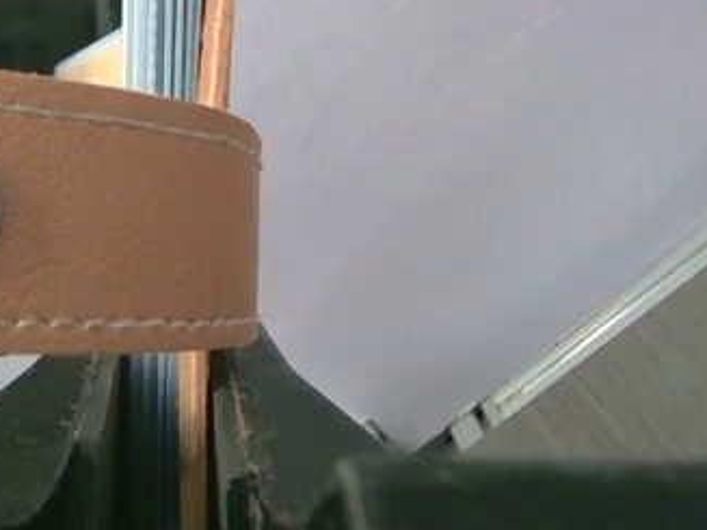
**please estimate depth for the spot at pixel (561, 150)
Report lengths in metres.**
Around 0.711 m

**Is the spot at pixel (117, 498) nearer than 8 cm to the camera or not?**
Nope

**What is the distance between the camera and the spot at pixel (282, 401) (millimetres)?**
Around 98 mm

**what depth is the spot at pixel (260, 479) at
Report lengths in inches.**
Around 3.0 in

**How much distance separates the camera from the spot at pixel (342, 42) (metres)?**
Around 0.644 m

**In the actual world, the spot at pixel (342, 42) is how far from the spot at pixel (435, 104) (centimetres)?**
Around 8.2 cm

